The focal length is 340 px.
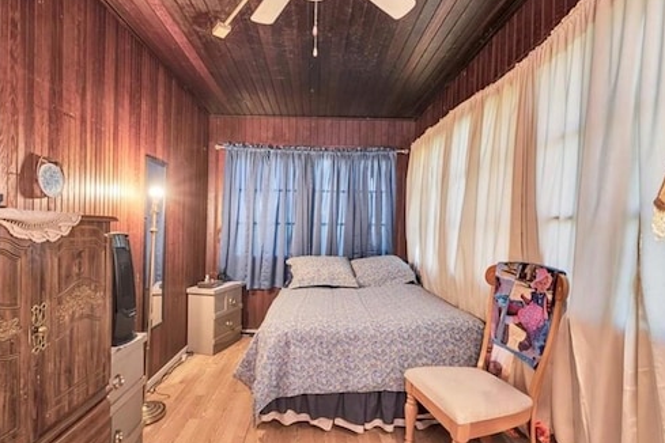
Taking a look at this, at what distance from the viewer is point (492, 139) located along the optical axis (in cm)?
232

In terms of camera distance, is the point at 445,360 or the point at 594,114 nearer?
the point at 594,114

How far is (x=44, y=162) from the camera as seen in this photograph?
5.50 ft

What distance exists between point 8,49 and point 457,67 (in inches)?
114

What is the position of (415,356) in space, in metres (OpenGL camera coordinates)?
(0.52, -0.84, -2.06)

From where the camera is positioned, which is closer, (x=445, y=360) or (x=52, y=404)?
(x=52, y=404)

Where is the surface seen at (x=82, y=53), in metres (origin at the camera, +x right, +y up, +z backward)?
(-1.43, 0.95, -2.02)

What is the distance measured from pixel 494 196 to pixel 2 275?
2.39 metres

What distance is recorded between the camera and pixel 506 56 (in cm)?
231

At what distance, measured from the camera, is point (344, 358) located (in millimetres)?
2053

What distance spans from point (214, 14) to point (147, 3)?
396mm

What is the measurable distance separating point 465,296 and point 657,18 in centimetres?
178

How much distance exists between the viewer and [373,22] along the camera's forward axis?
2321mm

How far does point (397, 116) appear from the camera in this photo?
4200 mm

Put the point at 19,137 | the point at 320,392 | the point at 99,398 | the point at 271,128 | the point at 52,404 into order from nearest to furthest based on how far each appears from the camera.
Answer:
1. the point at 52,404
2. the point at 99,398
3. the point at 19,137
4. the point at 320,392
5. the point at 271,128

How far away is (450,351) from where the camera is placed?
6.79 feet

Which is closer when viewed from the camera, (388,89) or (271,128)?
(388,89)

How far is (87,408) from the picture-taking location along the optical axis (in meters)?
1.21

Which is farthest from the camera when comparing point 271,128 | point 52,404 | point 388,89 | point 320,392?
point 271,128

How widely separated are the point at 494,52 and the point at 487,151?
720 mm

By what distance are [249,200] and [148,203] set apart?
55.5 inches

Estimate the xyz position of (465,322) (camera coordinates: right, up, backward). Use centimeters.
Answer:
(86, -65, -213)

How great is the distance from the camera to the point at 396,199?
14.1 ft
